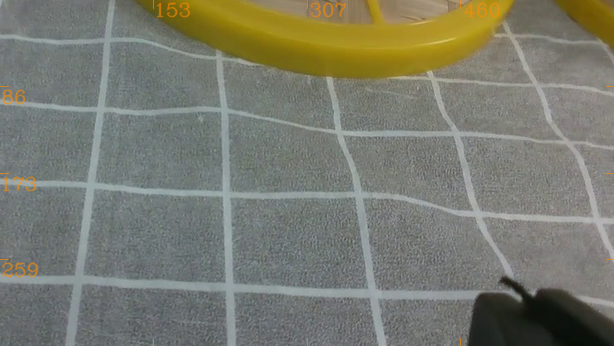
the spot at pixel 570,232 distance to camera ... 29.0 cm
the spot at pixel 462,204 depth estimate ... 28.6 cm
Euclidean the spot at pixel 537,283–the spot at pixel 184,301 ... 12.3 cm
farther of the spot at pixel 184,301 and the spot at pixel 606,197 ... the spot at pixel 606,197
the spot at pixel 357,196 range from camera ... 27.6 cm
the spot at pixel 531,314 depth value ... 11.0 cm
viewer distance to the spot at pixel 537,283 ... 26.8 cm
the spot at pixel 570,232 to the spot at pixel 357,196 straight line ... 8.1 cm
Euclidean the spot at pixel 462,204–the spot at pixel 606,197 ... 6.3 cm
